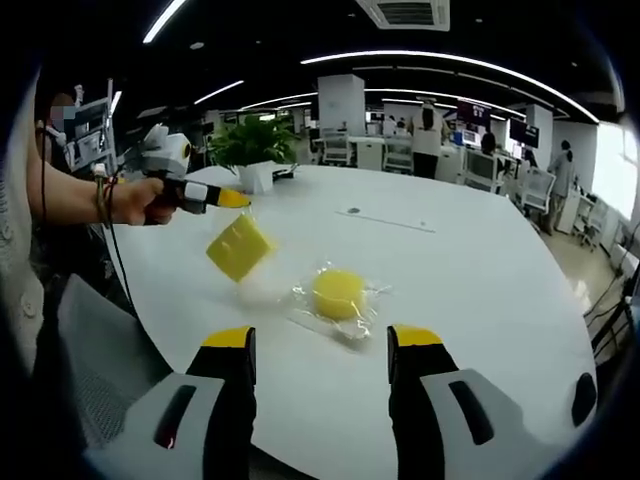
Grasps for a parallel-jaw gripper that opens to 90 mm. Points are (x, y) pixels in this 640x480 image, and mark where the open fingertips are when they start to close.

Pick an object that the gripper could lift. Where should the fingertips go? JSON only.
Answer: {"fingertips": [[309, 306], [367, 305]]}

